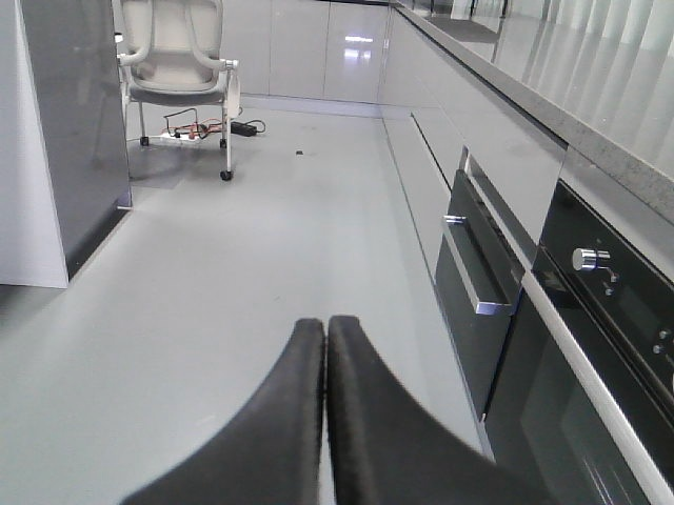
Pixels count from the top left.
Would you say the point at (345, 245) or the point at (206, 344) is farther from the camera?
The point at (345, 245)
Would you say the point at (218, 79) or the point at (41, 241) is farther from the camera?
The point at (218, 79)
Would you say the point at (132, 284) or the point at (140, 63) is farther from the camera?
The point at (140, 63)
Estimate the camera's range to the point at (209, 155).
2.91 m
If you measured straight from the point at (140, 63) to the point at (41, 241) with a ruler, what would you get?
1.01 m
